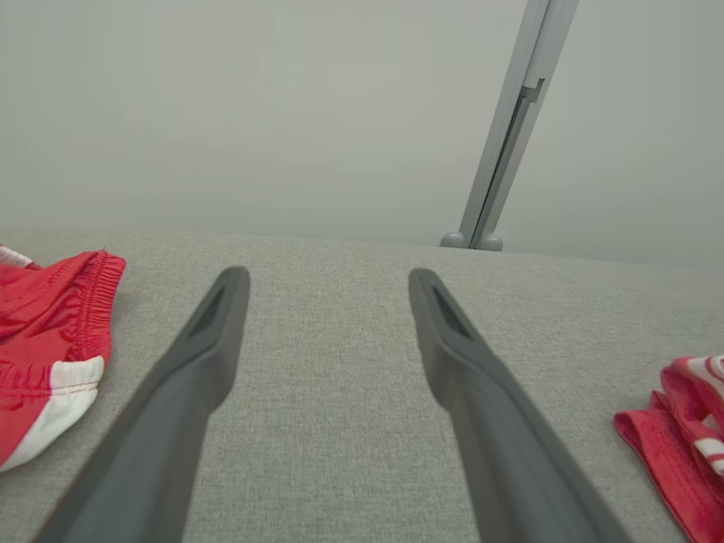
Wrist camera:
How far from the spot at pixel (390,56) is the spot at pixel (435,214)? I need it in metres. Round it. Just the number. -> 0.26
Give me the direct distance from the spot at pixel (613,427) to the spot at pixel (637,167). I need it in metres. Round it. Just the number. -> 0.60
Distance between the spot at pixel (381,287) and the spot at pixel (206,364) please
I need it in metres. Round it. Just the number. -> 0.27
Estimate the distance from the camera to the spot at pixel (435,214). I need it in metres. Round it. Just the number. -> 0.72
